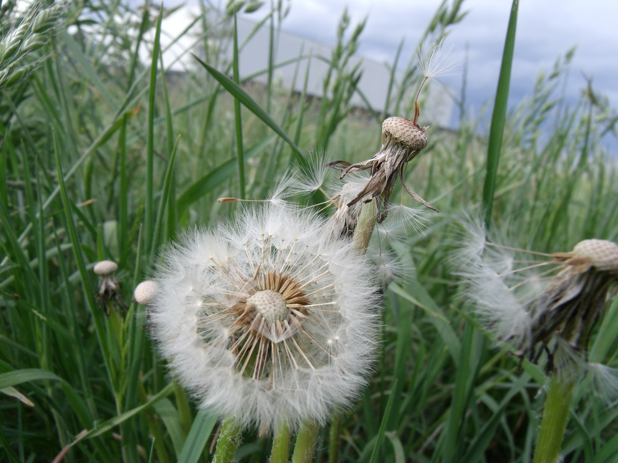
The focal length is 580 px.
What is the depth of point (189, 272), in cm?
18.1
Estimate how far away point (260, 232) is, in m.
0.192
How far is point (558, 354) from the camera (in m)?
0.142
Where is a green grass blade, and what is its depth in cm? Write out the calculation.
Pixel: (82, 269)
Opposite edges: (53, 132), (113, 386)
Size in the image = √((113 - 53)² + (386 - 132)²) = 261 px
Real size ≈ 8.5 cm
Depth = focal length × real size / size in the image = 580 × 8.5 / 261 = 18.9 cm
